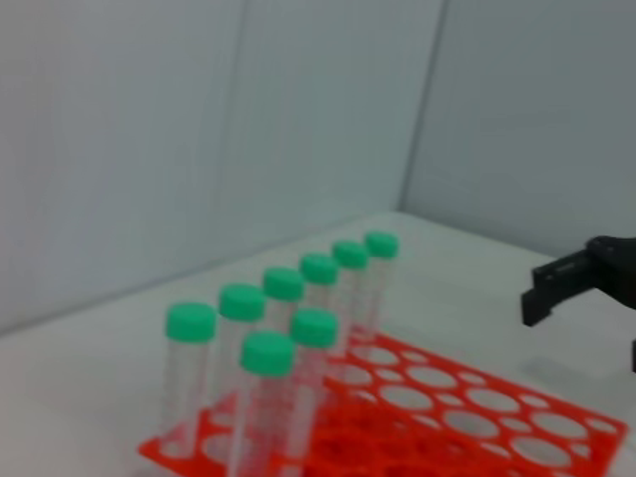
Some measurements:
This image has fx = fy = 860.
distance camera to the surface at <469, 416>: 47.7 centimetres
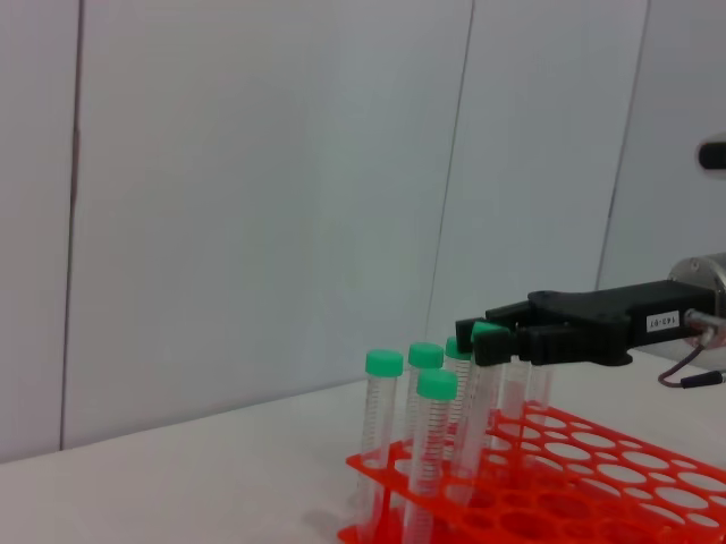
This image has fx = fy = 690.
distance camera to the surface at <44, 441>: 48.6 centimetres
